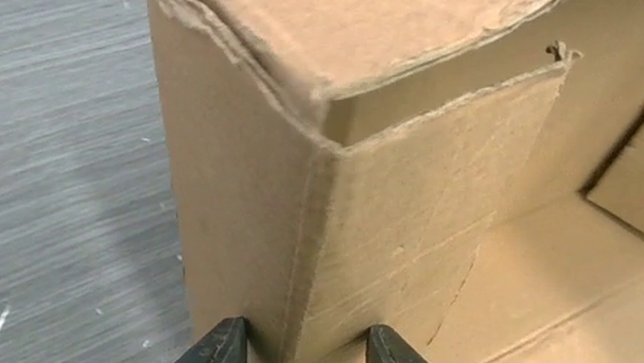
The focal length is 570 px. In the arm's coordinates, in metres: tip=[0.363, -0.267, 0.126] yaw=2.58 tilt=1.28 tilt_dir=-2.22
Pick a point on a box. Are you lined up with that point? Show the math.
Box: at (410, 103)
Where the gripper would land if lowered vertically: (301, 328)
Offset right in the image ~ -0.004 m
Offset up in the image ~ 0.015 m
Image right, in the arm's axes = (cos(yaw), sin(yaw)) = (cos(2.58), sin(2.58)) = (-0.846, 0.533)
Image up, in the arm's axes = (-sin(yaw), cos(yaw)) = (-0.533, -0.846)
Move = offset right * image right + offset up * image up = -0.004 * (-0.846, 0.533) + 0.015 * (-0.533, -0.846) = (-0.005, -0.015) m
Target = tip + move = (0.363, -0.267) + (-0.005, -0.015) = (0.358, -0.282) m
Distance to move = sqrt((-0.005)**2 + (-0.015)**2) = 0.016 m
Lined up (within 0.02 m)? 0.016 < 0.02, so yes
